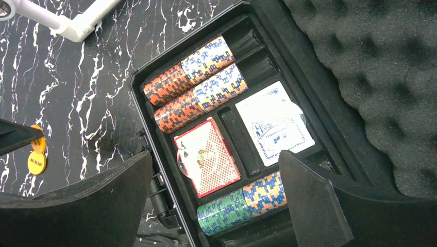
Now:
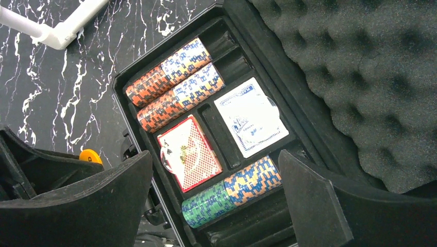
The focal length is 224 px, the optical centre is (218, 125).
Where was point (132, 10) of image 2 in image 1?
[152, 3]
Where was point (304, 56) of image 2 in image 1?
[339, 62]
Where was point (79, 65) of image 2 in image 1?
[96, 59]
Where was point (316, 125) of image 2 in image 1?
[348, 139]
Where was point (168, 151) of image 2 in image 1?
[185, 154]
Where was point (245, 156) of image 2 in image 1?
[266, 164]
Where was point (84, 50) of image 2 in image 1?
[101, 43]
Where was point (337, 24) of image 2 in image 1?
[384, 30]
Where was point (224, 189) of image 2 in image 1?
[242, 198]
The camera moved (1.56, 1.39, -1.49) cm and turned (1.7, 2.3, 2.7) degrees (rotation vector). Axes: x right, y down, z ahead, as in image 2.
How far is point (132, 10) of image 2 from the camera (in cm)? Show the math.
Same point in image 1: (152, 3)
Lens distortion: small
Without the rotation = (152, 3) rotated by (-1.7, -2.3, -2.7) degrees = (138, 13)
Parallax in x = 138 − 132 = 6 px, too small to triangulate
Depth ≈ 40.6 cm
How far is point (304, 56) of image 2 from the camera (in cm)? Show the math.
Same point in image 1: (339, 62)
Lens distortion: small
Without the rotation = (339, 62) rotated by (-1.7, -2.3, -2.7) degrees = (324, 65)
Parallax in x = 324 − 304 = 20 px
Pixels from centre = 324 − 218 = 106 px
Depth = (focal length × move right − pixels from centre × move ahead) / parallax = (224 × 1.56 − 106 × (-1.49)) / 20 = (349.44 − (-157.94)) / 20 = 507.38 / 20 = 25.4 cm
